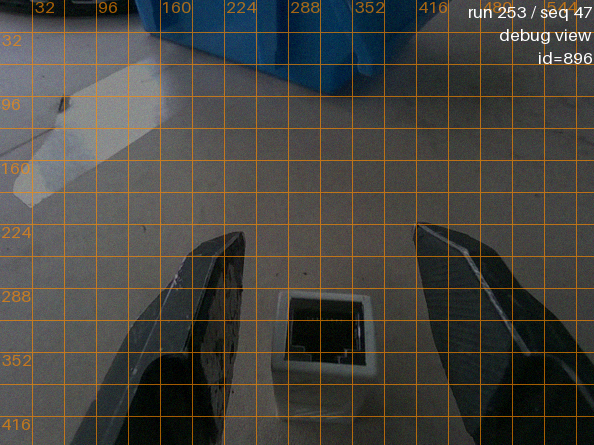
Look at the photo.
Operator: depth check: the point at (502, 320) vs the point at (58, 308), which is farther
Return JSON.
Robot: {"result": "point at (58, 308)"}
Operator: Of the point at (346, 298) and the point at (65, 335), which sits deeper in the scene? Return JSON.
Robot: {"result": "point at (65, 335)"}
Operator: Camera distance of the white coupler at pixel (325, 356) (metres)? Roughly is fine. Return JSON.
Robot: {"result_m": 0.07}
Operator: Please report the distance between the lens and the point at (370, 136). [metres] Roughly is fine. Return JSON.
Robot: {"result_m": 0.17}
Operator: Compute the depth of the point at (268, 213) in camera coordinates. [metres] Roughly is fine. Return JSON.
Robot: {"result_m": 0.14}
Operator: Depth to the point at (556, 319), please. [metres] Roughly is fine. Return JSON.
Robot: {"result_m": 0.06}
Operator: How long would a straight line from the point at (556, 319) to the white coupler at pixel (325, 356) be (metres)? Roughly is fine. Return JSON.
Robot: {"result_m": 0.04}
